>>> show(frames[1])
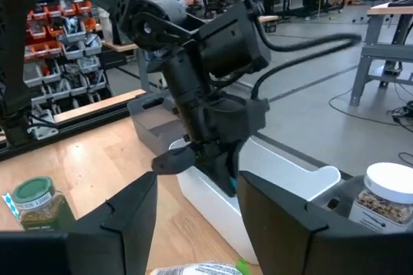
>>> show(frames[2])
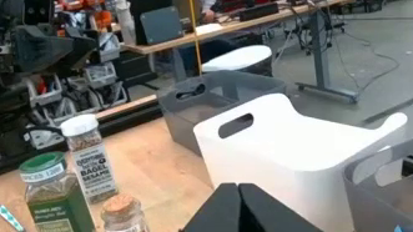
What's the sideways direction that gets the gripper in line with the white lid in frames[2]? left
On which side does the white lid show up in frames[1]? right
